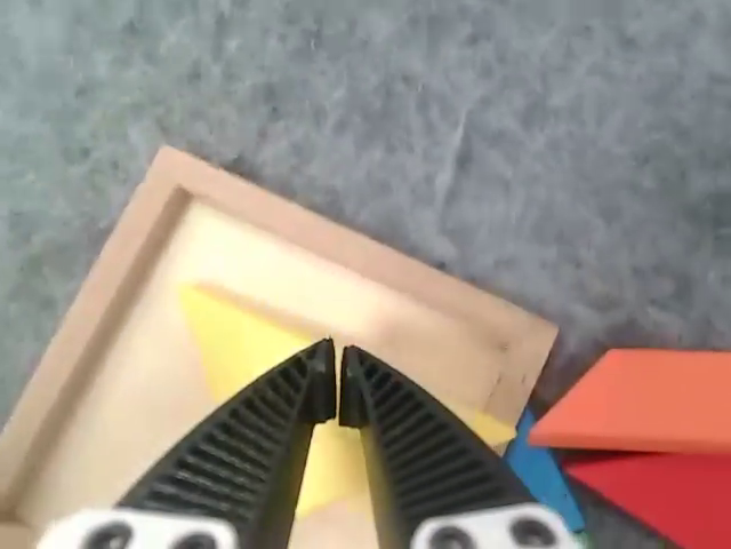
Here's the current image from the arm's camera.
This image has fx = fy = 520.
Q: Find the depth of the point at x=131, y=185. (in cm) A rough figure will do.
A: Around 16 centimeters.
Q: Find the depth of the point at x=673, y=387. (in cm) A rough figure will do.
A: Around 13 centimeters.
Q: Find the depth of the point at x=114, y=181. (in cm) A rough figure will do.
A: Around 16 centimeters.
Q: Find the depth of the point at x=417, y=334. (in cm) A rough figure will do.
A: Around 14 centimeters.
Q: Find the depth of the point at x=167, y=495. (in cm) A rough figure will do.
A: Around 8 centimeters.
